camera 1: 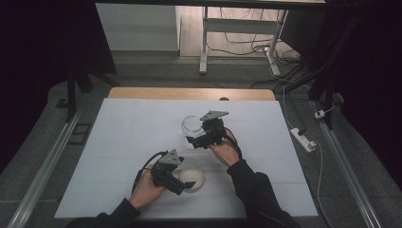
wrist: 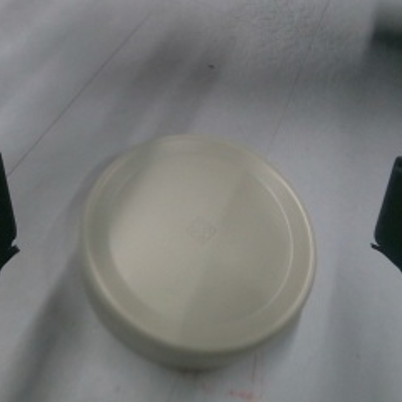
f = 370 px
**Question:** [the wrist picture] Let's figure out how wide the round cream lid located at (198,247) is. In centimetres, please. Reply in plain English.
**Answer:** Something like 8.2 cm.

